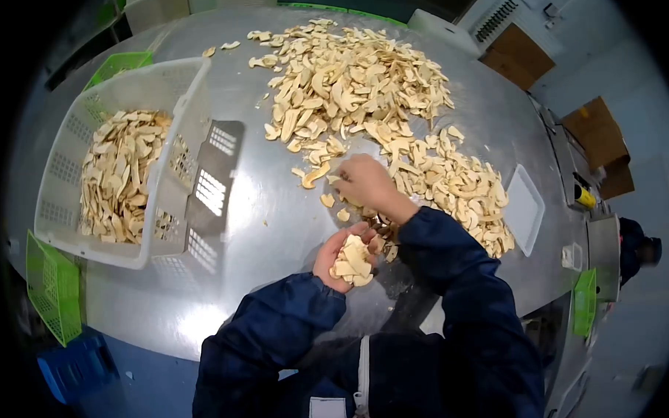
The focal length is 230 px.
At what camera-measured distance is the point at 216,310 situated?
0.351 m

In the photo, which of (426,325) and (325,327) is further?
(426,325)

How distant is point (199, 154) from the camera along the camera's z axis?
411 mm

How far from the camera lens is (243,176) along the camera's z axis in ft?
1.379

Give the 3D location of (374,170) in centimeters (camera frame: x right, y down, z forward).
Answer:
(6.6, -6.4, 37.0)

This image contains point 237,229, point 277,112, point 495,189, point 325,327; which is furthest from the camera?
point 495,189

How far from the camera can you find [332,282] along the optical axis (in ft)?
1.162

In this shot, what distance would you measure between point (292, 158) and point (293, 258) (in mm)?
195

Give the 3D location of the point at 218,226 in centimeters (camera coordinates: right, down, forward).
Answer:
(-21.9, 2.9, 38.7)

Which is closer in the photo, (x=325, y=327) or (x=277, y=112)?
(x=325, y=327)

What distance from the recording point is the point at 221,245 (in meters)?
0.380

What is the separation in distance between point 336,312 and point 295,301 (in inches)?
2.62

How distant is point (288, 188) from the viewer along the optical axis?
0.427m

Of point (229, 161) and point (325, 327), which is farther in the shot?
point (229, 161)

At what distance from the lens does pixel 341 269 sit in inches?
13.97

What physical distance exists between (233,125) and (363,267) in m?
0.395

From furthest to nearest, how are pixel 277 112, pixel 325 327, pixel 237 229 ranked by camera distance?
pixel 277 112 → pixel 237 229 → pixel 325 327

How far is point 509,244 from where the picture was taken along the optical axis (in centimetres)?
51.2

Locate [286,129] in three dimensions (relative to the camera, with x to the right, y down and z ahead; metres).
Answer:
(-0.099, -0.165, 0.442)

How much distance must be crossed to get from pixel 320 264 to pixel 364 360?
0.169 m

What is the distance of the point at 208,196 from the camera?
0.396 meters

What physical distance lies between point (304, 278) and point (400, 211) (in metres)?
0.183

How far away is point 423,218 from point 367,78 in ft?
1.187
